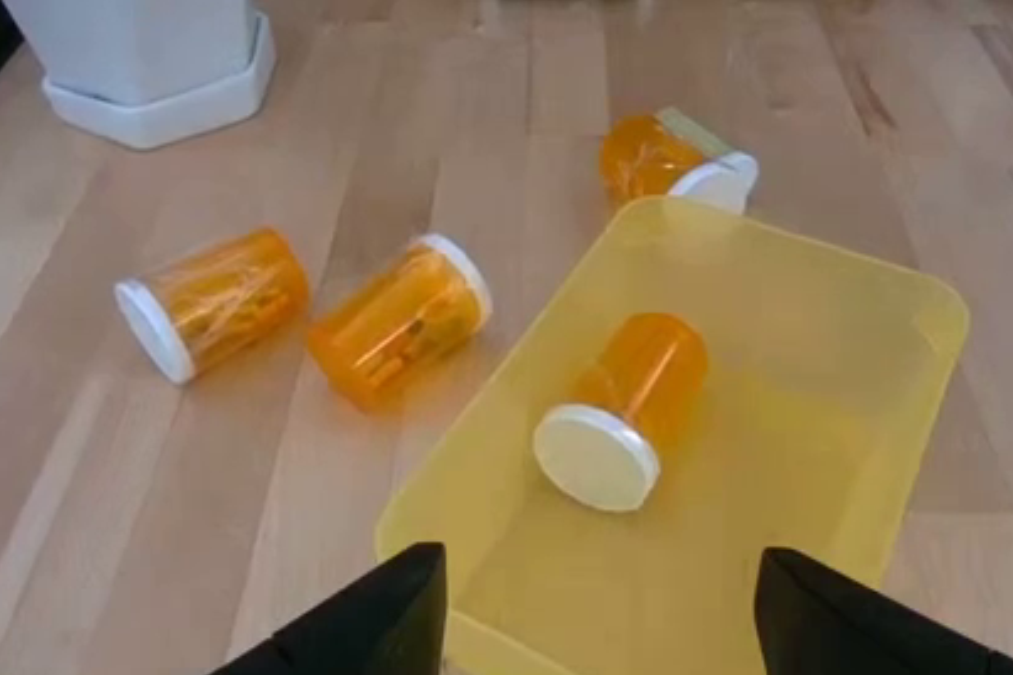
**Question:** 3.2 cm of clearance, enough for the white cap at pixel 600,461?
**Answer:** No

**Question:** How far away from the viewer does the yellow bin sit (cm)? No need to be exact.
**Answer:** 28 cm

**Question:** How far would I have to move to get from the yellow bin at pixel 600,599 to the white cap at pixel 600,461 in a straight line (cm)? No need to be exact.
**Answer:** 5 cm

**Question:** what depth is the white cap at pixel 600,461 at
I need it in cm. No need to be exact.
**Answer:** 28 cm

